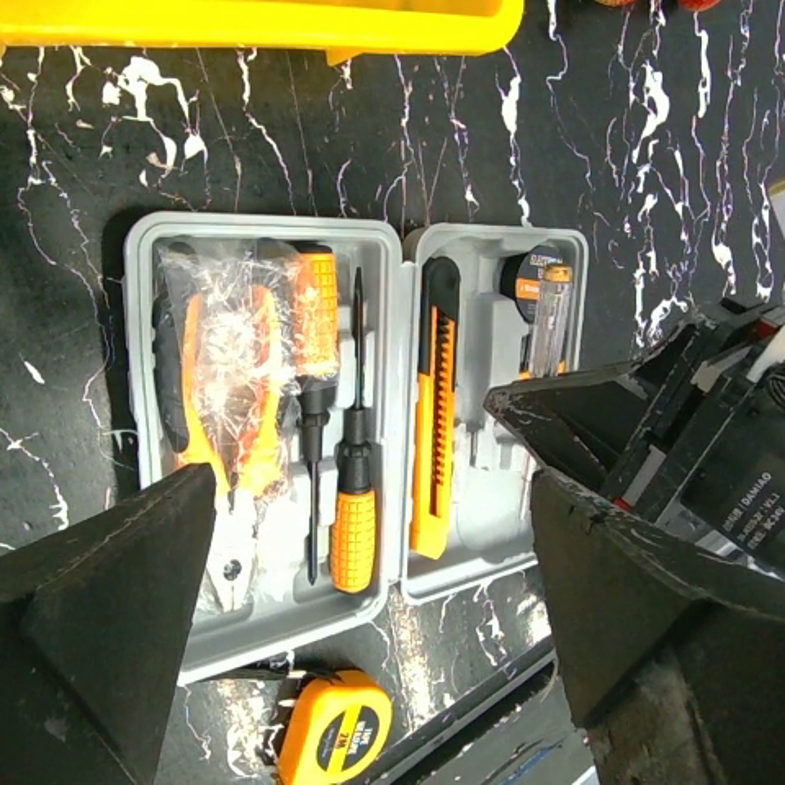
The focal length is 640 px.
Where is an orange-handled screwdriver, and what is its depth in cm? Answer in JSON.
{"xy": [354, 532], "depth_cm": 31.1}
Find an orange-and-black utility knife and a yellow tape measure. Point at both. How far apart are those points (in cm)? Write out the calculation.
Orange-and-black utility knife: pixel (437, 319), depth: about 31.3 cm
Yellow tape measure: pixel (336, 736), depth: about 34.1 cm
Difference across the image: about 22.7 cm
Depth difference = 34.1 - 31.3 = 2.8 cm
Total distance = sqrt(difference across the image^2 + depth difference^2) = sqrt(22.7^2 + 2.8^2) = 22.9 cm
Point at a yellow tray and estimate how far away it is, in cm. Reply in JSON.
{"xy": [347, 28], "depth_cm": 21.4}
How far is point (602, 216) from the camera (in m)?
0.395
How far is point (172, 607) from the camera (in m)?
0.118
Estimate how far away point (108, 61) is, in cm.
23.1
